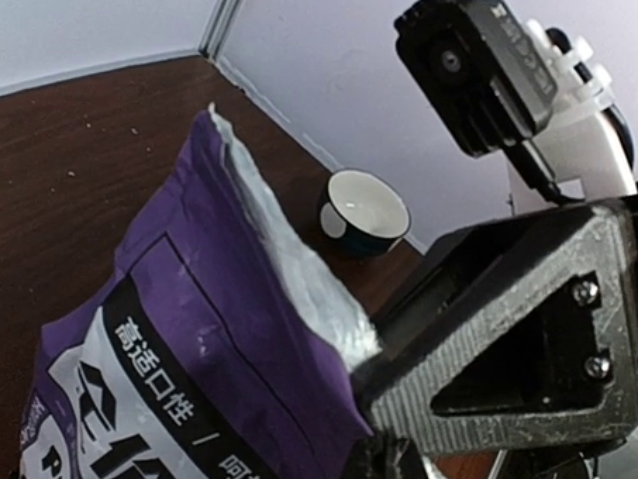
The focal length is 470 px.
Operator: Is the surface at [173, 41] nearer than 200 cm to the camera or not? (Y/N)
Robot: Y
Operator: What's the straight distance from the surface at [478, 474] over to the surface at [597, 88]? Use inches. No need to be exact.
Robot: 17 in
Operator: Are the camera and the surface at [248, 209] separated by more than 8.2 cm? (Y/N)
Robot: Y
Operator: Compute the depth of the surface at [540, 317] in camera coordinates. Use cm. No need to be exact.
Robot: 12 cm
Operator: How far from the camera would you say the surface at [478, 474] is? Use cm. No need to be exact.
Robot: 44 cm
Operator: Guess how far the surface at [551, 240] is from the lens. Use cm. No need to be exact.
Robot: 11 cm
